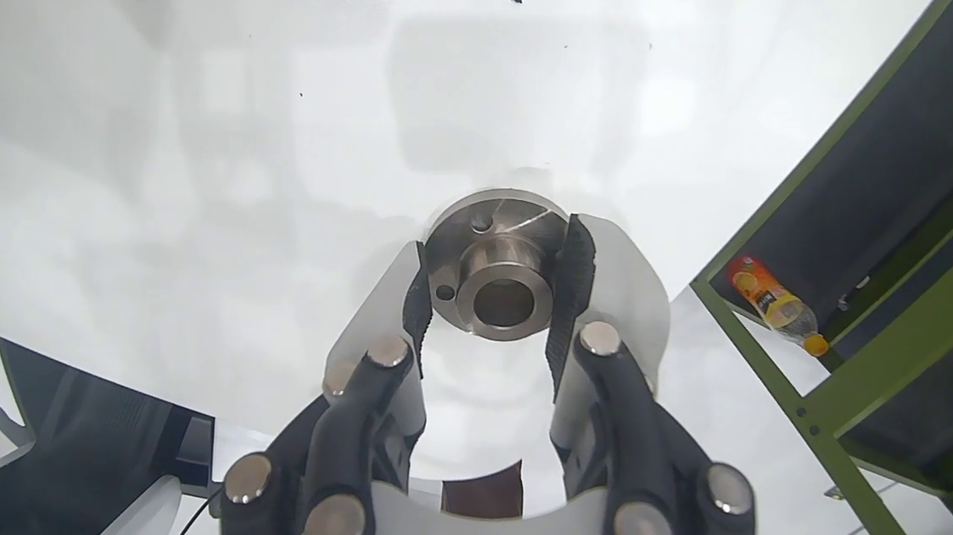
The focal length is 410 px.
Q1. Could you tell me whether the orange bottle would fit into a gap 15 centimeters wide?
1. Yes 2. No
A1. 1

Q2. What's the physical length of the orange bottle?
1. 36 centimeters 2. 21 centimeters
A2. 2

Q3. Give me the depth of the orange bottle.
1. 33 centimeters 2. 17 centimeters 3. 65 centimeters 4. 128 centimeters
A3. 3

